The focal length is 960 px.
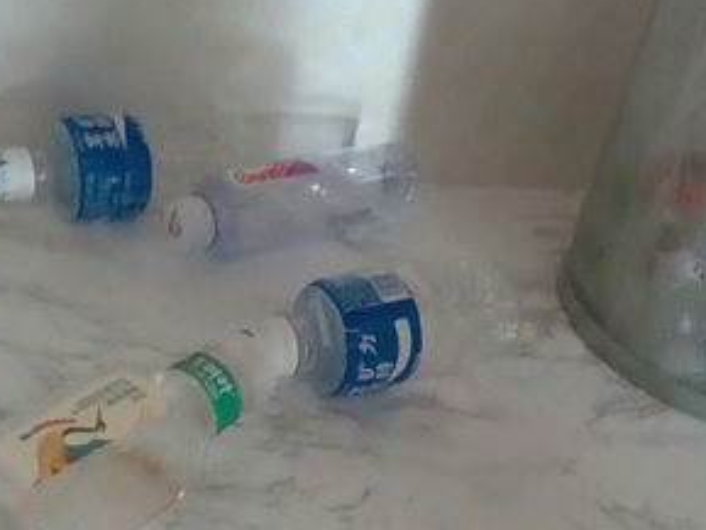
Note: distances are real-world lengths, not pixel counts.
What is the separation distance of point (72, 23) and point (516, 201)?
36.1 cm

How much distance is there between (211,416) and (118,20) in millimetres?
292

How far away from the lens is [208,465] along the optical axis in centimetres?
46.3

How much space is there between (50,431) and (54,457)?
0.015 meters

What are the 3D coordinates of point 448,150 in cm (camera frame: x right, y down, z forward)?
(7.4, -8.8, 75.0)

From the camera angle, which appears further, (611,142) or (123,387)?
(611,142)

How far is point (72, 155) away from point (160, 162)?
0.340ft

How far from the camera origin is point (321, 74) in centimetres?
67.7

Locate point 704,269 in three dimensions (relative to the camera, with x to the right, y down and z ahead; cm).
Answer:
(20.1, 0.3, 54.5)

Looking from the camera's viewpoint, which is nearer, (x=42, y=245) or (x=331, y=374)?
(x=331, y=374)

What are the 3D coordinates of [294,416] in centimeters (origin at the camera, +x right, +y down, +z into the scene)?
(-3.1, 8.1, 50.5)

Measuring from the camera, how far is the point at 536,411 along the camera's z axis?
0.556 m

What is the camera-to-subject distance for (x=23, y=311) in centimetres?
52.6

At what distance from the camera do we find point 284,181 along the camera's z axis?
601 millimetres

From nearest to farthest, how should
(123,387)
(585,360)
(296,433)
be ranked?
(123,387) → (296,433) → (585,360)

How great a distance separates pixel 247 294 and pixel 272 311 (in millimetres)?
21

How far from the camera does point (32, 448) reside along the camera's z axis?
36.9cm

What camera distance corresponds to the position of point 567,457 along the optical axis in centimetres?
52.7

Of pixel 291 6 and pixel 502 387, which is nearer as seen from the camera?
pixel 502 387

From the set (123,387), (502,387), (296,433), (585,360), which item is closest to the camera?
(123,387)

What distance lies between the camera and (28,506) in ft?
1.157

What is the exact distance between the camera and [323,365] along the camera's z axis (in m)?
0.499

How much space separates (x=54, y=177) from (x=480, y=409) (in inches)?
11.33
